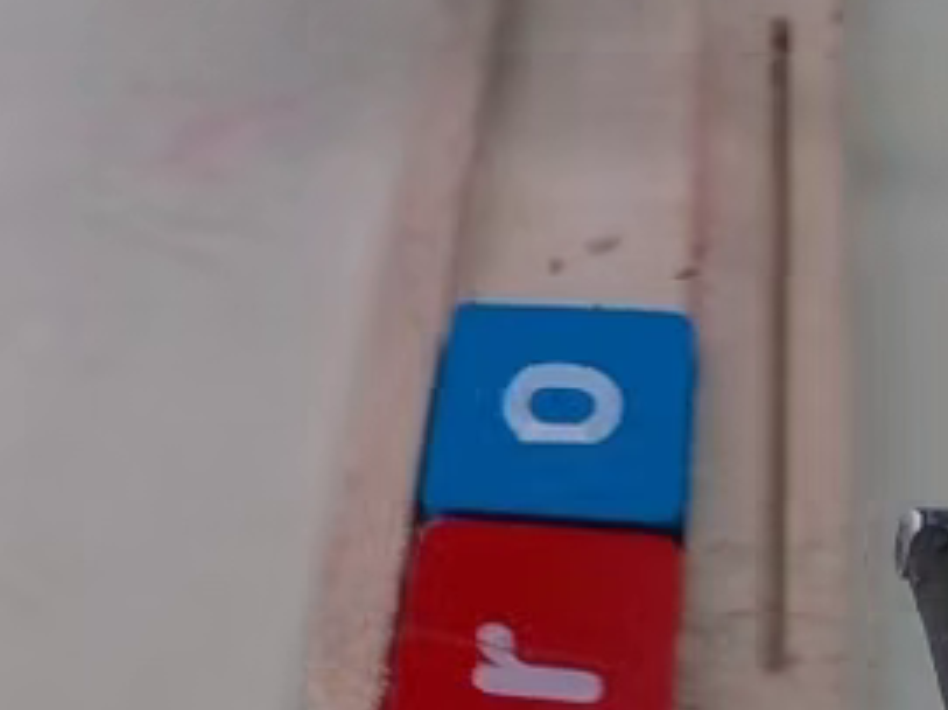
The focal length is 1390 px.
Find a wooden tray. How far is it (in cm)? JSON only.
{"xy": [631, 113], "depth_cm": 20.4}
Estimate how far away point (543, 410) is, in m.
0.171
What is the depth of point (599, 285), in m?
0.189
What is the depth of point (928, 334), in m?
0.180
